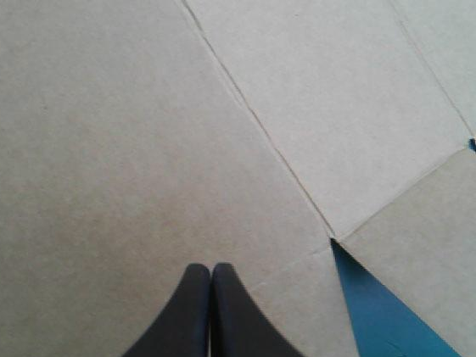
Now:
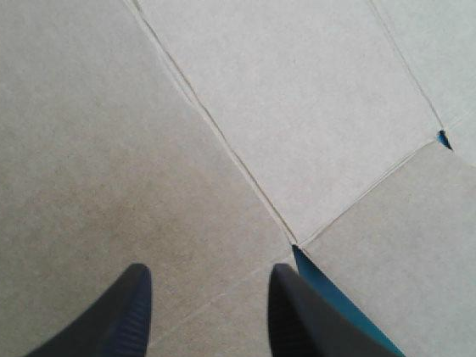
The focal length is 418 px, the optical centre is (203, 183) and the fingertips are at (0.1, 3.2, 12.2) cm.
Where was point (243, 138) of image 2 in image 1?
[286, 138]
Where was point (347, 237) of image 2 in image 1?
[383, 231]
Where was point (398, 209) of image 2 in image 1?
[432, 207]
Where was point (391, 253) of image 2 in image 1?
[426, 246]
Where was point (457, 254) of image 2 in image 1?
out of view
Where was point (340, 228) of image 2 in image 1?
[376, 224]
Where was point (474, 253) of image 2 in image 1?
out of view
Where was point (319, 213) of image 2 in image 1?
[356, 209]
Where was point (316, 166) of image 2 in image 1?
[354, 166]
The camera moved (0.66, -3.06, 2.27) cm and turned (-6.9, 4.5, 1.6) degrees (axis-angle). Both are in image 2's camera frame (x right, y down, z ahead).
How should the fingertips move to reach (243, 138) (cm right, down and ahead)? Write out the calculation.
Same point in image 1: (286, 138)
Lens distortion: small
Corrected for the turn = (286, 138) rotated by (6.9, -4.5, -1.6) degrees = (252, 85)
Parallax in y = 85 - 138 = -53 px
Pixels from centre = 85 - 183 = -98 px
Depth = (focal length * move down - pixels from centre * move ahead) / parallax = (418 * (-3.06) - (-98) * 2.27) / (-53) = (-1279.08 - (-222.46)) / (-53) = -1056.62 / (-53) = 19.9 cm
Right of the camera = (x - centre x) * depth / focal length = (243 - 203) * 19.9 / 418 = 1.9 cm
Down from the camera = (y - centre y) * depth / focal length = (138 - 183) * 19.9 / 418 = -2.1 cm
From the fingertips = (right, down, depth) - fingertips = (1.9, -2.1, 19.9) - (0.1, 3.2, 12.2) = (1.8, -5.3, 7.7) cm
Is that point where the fingertips would close? no
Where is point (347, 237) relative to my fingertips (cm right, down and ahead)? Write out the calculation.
Same point in image 1: (383, 231)
Lens distortion: small
Corrected for the turn = (383, 231) rotated by (6.9, -4.5, -1.6) degrees = (345, 175)
Parallax in y = 175 - 237 = -62 px
Pixels from centre = 175 - 183 = -8 px
Depth = (focal length * move down - pixels from centre * move ahead) / parallax = (418 * (-3.06) - (-8) * 2.27) / (-62) = (-1279.08 - (-18.16)) / (-62) = -1260.92 / (-62) = 20.3 cm
Right of the camera = (x - centre x) * depth / focal length = (347 - 203) * 20.3 / 418 = 7.0 cm
Down from the camera = (y - centre y) * depth / focal length = (237 - 183) * 20.3 / 418 = 2.6 cm
From the fingertips = (right, down, depth) - fingertips = (7.0, 2.6, 20.3) - (0.1, 3.2, 12.2) = (6.9, -0.6, 8.1) cm
Is that point where the fingertips would close? no
